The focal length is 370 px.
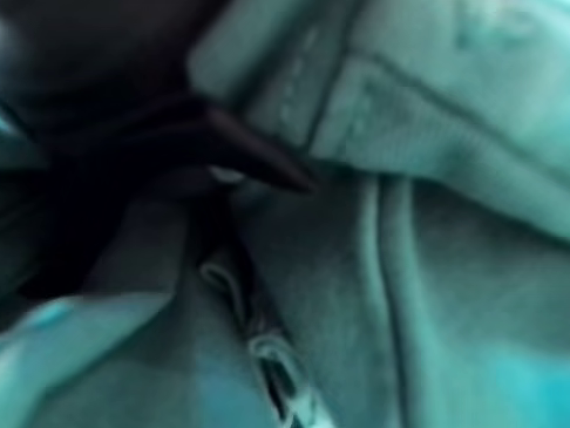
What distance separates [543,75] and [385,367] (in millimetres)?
67

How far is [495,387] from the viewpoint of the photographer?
0.081 meters

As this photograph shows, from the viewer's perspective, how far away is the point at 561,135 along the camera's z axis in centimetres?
8.1

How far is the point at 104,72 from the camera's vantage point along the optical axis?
0.066 meters

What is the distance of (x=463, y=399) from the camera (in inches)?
3.11

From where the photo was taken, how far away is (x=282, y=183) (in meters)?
0.082

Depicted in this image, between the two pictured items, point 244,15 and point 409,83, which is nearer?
point 244,15

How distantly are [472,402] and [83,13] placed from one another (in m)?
0.110

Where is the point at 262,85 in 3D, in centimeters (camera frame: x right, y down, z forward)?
(-0.4, -2.3, 6.6)

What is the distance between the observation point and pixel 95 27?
0.068 meters

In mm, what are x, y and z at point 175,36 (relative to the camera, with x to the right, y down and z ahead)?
(-18, -29, 62)

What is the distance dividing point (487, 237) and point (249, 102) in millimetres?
60

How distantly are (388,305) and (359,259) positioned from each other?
0.038 feet

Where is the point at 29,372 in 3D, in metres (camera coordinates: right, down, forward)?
(-0.046, 0.028, 0.061)

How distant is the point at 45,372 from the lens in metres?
0.062

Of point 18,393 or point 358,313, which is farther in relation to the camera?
point 358,313

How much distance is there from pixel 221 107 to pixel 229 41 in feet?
0.033

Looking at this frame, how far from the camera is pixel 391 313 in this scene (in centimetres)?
8.1

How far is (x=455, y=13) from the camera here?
0.078 m

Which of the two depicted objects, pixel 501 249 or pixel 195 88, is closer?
pixel 195 88

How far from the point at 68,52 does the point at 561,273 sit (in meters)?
0.111
